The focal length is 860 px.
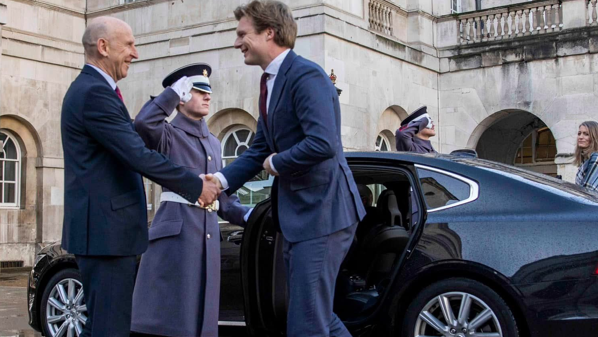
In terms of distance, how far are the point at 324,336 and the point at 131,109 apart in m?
16.4

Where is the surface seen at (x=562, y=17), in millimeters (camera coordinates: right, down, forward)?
(5796, -3309, 18874)

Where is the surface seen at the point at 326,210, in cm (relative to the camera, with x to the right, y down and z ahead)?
(13, 20, 406)

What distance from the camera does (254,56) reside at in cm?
422

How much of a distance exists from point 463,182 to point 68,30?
16.9 meters

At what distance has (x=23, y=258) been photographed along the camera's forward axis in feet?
65.0

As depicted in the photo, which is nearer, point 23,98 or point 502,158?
point 23,98

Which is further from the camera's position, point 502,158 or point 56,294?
point 502,158

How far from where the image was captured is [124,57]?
4.27 meters

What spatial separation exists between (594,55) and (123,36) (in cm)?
1591

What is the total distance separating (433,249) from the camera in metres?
5.08

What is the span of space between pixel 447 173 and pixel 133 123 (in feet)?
6.33

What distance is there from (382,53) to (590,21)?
15.0ft

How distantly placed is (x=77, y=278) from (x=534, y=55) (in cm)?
1453

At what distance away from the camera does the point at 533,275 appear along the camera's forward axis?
4769 mm

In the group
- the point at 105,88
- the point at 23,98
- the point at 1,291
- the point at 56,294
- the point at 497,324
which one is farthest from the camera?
the point at 23,98

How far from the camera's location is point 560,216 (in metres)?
4.83

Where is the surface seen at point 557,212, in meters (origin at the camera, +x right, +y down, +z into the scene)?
(1.47, 0.25, 4.87)

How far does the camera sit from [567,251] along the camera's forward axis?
15.5ft

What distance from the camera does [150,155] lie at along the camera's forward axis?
13.5ft

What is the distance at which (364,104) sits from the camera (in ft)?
58.3

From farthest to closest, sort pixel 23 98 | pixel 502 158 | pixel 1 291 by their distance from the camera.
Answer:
pixel 502 158 → pixel 23 98 → pixel 1 291
